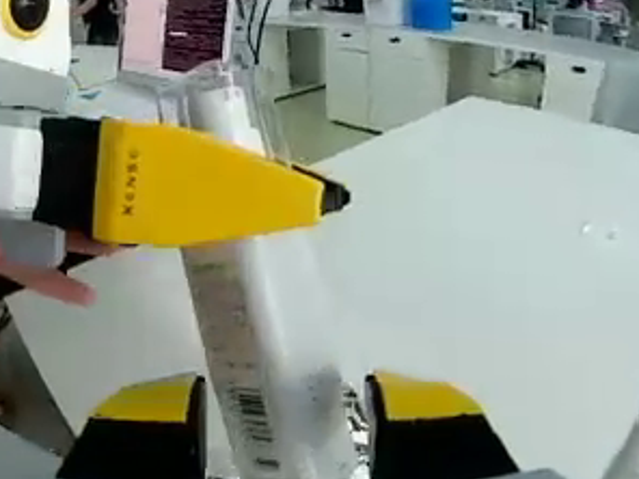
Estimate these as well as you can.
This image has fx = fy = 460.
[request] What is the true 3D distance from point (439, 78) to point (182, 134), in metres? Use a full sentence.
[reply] From point (439, 78) to point (182, 134) it is 2.909 m.
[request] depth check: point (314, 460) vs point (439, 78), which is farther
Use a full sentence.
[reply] Between point (314, 460) and point (439, 78), the greater distance from the camera belongs to point (439, 78).
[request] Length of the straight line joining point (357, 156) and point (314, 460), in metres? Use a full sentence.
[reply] The 3D distance between point (357, 156) and point (314, 460) comes to 0.705 m.
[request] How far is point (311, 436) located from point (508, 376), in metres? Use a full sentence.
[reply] The segment joining point (311, 436) and point (508, 376) has a length of 0.299 m.
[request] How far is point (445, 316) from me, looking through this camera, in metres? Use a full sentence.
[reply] Looking through the camera, point (445, 316) is about 0.431 m away.
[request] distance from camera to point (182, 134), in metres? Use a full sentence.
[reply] The distance between the lens and point (182, 134) is 0.089 m.
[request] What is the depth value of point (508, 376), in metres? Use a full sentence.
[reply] From the lens, point (508, 376) is about 0.356 m away.
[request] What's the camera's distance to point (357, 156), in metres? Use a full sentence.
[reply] Point (357, 156) appears at a camera distance of 0.785 m.
